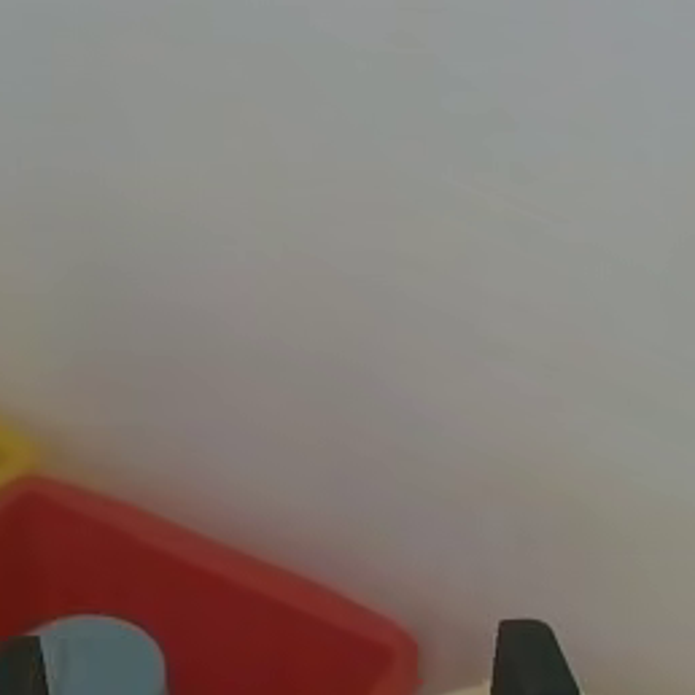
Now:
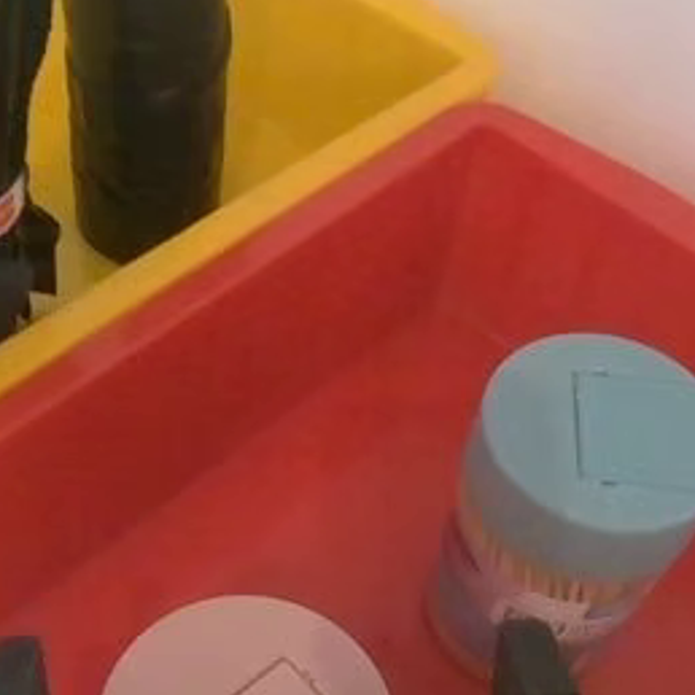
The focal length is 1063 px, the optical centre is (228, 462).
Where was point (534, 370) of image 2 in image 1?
hidden
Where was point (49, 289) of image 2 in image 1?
out of view
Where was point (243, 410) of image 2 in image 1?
out of view
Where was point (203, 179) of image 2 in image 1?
out of view
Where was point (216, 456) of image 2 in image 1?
out of view
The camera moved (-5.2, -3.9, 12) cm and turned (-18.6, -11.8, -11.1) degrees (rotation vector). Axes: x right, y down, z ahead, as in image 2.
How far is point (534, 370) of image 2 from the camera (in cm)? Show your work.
In image 1: hidden, so can't triangulate
Depth by eye ≈ 21.7 cm
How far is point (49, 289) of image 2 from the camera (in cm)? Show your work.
In image 1: out of view, so can't triangulate
Depth by eye ≈ 30.1 cm
